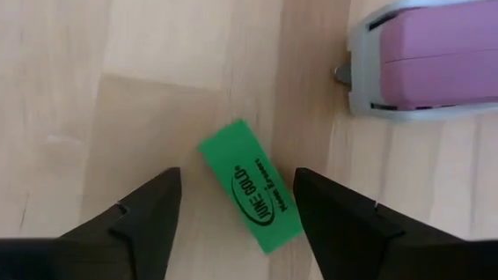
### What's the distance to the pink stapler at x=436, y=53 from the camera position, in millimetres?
69 millimetres

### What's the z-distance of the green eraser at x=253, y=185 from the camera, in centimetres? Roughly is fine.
10 centimetres

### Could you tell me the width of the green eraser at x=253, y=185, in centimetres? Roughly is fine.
2 centimetres

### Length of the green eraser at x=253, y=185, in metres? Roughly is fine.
0.05 metres

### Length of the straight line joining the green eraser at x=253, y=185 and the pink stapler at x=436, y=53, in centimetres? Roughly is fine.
7 centimetres

